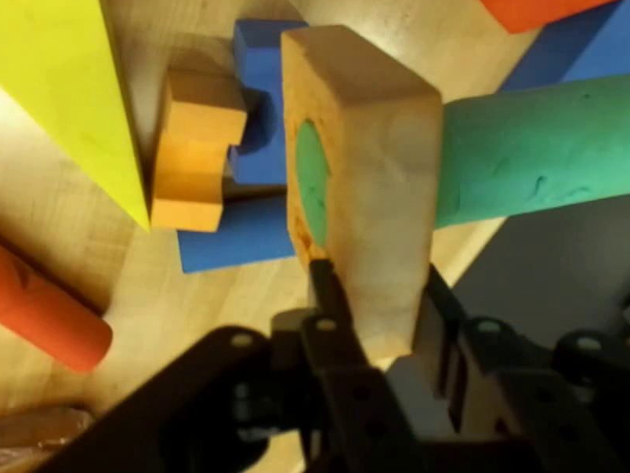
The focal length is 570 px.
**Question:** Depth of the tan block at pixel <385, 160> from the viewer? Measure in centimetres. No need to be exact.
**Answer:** 14 centimetres

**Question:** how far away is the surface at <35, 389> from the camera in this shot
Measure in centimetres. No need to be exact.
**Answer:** 43 centimetres

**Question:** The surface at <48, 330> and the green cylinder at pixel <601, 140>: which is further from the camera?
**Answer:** the surface at <48, 330>

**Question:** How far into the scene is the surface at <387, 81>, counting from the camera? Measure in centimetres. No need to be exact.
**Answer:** 14 centimetres

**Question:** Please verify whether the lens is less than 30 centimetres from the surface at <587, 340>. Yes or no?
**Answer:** yes

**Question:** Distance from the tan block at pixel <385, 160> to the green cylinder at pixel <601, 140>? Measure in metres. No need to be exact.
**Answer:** 0.07 metres

